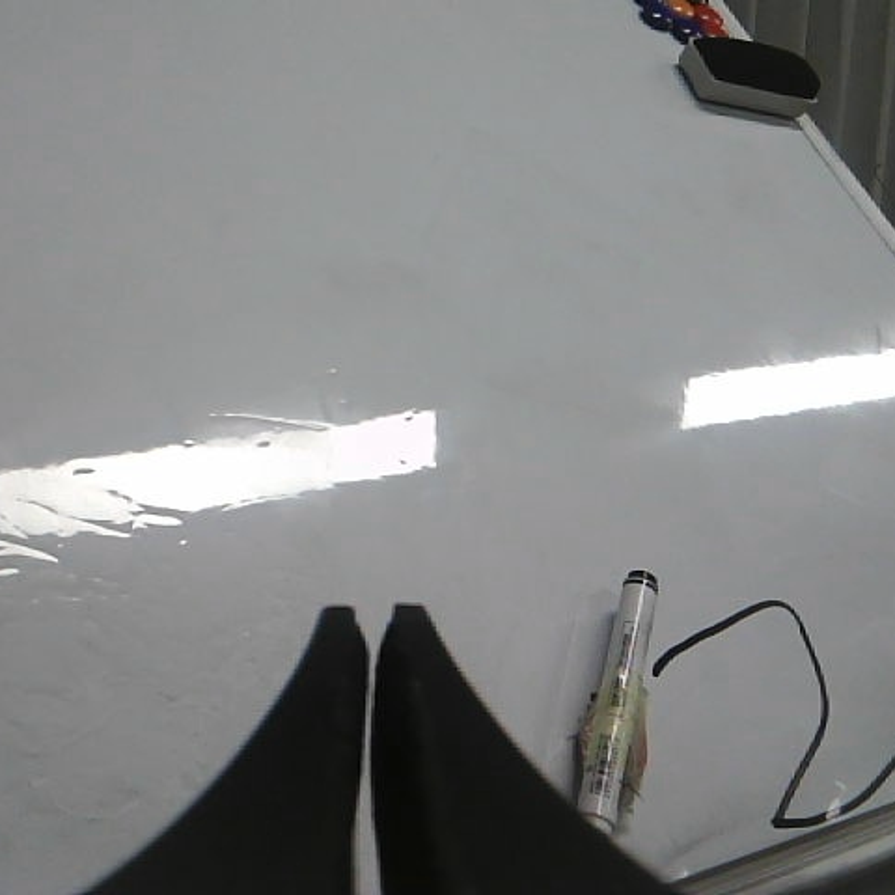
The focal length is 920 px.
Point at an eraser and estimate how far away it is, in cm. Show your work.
Pixel: (750, 69)
Opposite edges: (677, 61), (820, 91)
Apparent size = √((820 - 677)² + (91 - 61)²) = 146 px
Actual size ≈ 12.1 cm
Depth = focal length · actual size / apparent size = 920 · 12.1 / 146 = 76.2 cm
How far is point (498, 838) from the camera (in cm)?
6.7
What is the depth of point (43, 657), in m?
0.33
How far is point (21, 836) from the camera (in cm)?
29.8
